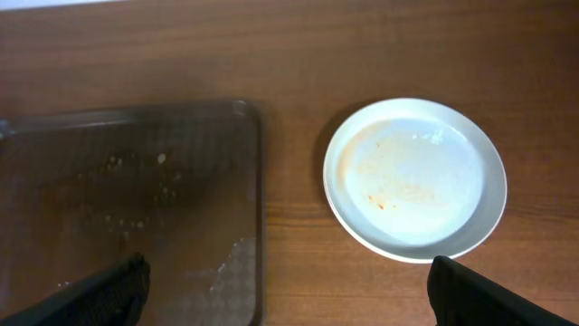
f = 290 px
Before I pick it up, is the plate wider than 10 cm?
Yes.

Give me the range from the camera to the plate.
33.3 cm.

